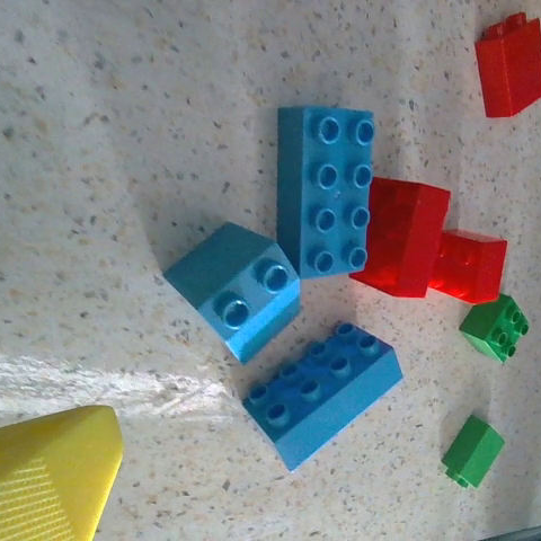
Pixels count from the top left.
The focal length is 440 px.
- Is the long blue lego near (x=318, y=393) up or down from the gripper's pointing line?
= down
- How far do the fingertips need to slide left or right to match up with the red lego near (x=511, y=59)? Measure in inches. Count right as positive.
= +3
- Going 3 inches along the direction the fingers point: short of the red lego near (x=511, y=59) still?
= yes
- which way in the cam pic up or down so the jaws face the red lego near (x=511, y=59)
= up
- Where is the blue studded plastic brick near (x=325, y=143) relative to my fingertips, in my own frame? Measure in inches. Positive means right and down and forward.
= [+0, -2, +4]
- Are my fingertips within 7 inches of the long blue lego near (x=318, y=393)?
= yes
